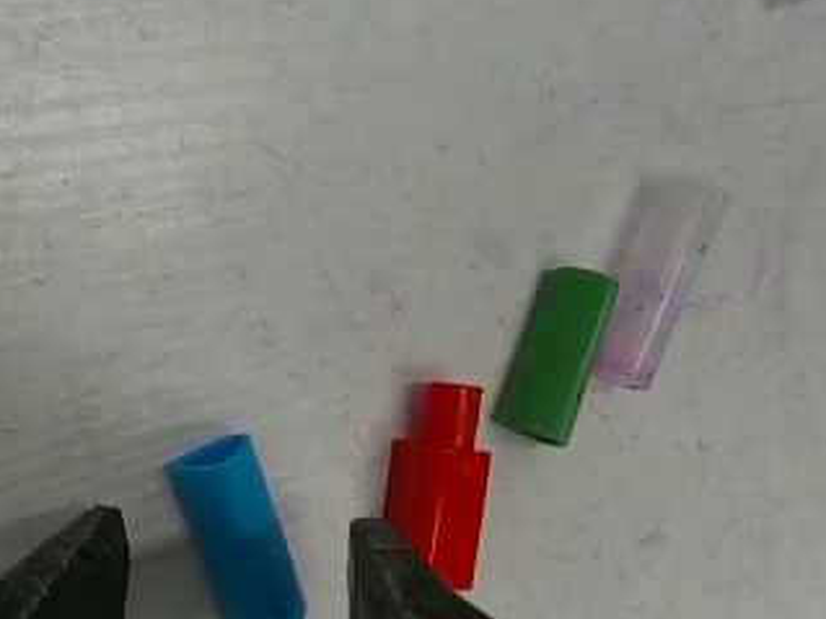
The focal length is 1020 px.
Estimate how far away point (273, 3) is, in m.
0.153
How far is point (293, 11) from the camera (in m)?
0.155
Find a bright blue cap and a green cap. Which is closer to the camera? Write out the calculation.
Bright blue cap: at (221, 485), depth ≈ 14.9 cm
Green cap: at (573, 309), depth ≈ 17.6 cm
Depths: 14.9 < 17.6
Answer: bright blue cap
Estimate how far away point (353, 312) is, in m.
0.166
